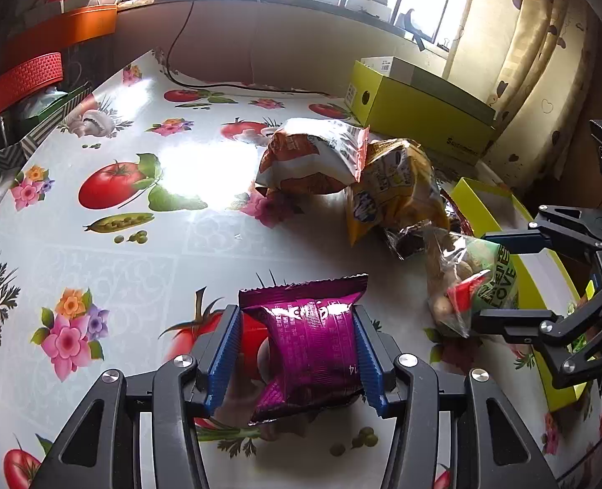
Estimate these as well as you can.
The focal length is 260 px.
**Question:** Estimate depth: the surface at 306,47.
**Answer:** 476 millimetres

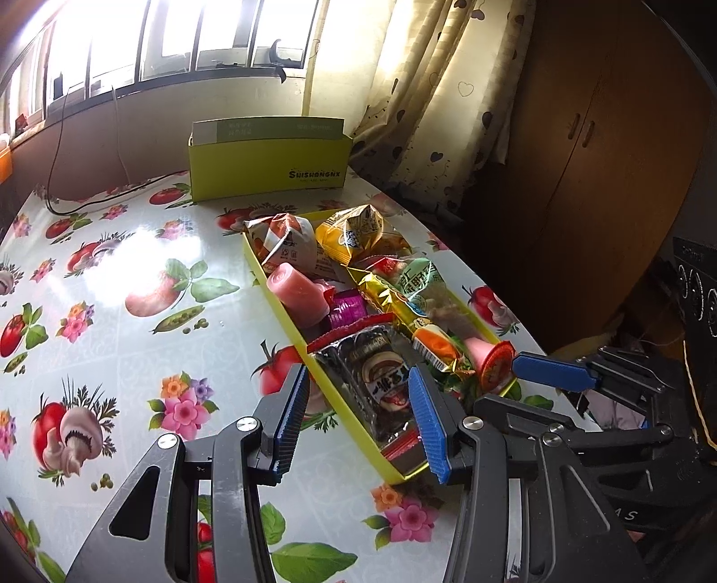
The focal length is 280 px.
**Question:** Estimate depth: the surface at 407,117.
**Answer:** 618 millimetres

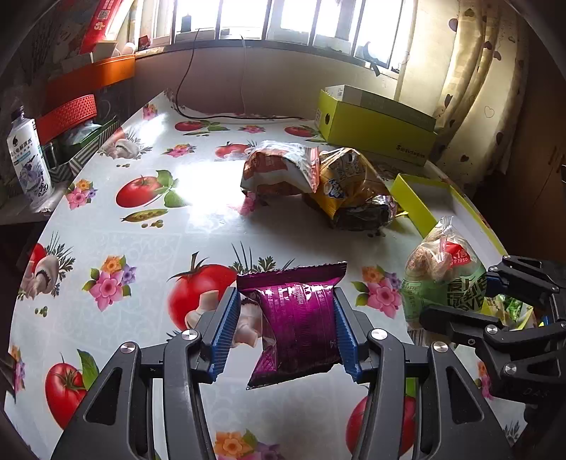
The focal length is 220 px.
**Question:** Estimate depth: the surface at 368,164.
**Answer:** 199 millimetres

